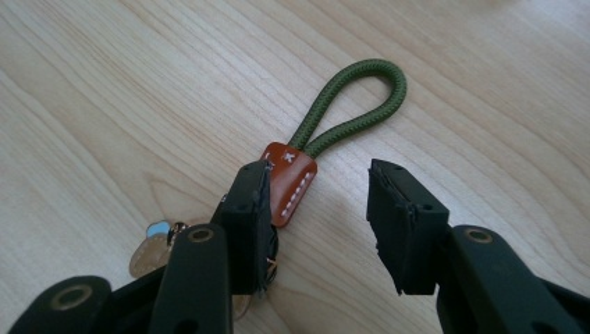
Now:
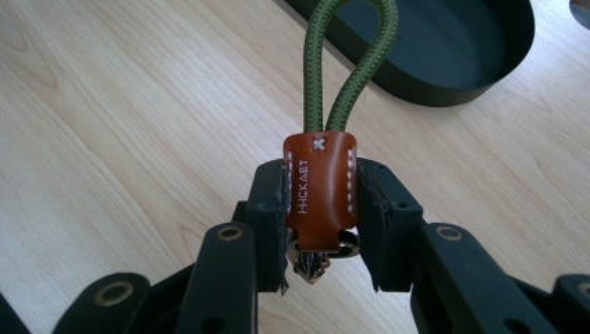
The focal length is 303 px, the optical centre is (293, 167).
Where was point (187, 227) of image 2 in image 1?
[156, 177]
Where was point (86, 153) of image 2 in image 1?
[16, 93]
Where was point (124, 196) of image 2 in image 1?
[70, 144]
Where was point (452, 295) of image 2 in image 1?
on the gripper
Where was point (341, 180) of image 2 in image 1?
moved
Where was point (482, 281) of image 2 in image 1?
on the gripper
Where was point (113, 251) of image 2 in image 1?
[61, 218]
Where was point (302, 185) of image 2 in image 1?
moved
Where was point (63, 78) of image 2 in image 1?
out of view
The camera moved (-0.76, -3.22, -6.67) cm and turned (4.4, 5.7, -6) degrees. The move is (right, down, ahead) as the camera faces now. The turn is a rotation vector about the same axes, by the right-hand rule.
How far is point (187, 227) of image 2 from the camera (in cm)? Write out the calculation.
In image 1: (156, 177)
Lens distortion: small
Without the rotation = (156, 177) rotated by (-4.4, -5.7, 6) degrees = (116, 185)
Disparity in x = 116 - 187 = -71 px
Pixels from centre = 116 - 293 = -177 px
Depth = (focal length × move right - pixels from centre × move ahead) / disparity = (303 × (-0.76) - (-177) × (-6.67)) / (-71) = (-230.28 - 1180.59) / (-71) = -1410.87 / (-71) = 19.9 cm
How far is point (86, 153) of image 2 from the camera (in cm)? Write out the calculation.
In image 1: (16, 93)
Lens distortion: small
Without the rotation = (16, 93) rotated by (-4.4, -5.7, 6) degrees = (-29, 79)
Disparity in x = -29 - 86 = -115 px
Pixels from centre = -29 - 293 = -322 px
Depth = (focal length × move right - pixels from centre × move ahead) / disparity = (303 × (-0.76) - (-322) × (-6.67)) / (-115) = (-230.28 - 2147.74) / (-115) = -2378.02 / (-115) = 20.7 cm
